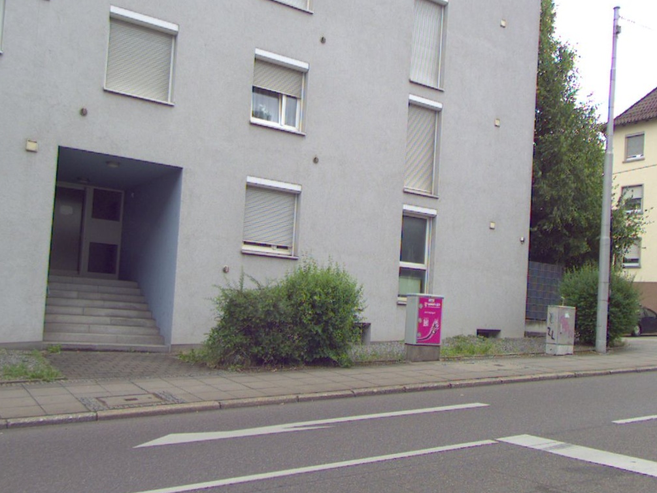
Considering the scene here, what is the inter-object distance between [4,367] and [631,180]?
119ft

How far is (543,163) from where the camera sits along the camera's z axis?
809 inches

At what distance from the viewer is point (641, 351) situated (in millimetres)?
15768

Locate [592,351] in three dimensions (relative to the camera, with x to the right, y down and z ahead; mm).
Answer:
(6035, 2340, 15238)

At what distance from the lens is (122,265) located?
15.7 m

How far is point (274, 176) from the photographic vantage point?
14410 mm

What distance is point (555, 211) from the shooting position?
20.0m

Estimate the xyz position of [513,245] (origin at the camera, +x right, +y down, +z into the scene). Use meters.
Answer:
(5.27, -0.01, 18.98)

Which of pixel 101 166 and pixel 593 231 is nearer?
pixel 101 166

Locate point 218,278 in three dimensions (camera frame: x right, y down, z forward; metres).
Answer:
(-2.36, 0.66, 13.52)

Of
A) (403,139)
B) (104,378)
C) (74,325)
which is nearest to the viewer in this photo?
(104,378)

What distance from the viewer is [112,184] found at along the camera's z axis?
53.3 feet

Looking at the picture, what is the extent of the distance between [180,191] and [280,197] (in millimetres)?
2513

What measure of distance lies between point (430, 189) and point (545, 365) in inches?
241

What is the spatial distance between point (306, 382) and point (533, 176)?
13.3 m

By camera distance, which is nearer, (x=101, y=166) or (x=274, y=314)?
(x=274, y=314)

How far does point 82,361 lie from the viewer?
10.3m

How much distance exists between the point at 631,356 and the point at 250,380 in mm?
9404

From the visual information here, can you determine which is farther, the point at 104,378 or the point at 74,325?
the point at 74,325

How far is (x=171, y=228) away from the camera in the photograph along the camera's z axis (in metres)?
13.1

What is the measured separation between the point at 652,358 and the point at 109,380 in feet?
38.2

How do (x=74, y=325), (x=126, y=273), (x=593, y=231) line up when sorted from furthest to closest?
1. (x=593, y=231)
2. (x=126, y=273)
3. (x=74, y=325)

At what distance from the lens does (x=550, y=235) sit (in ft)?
67.3
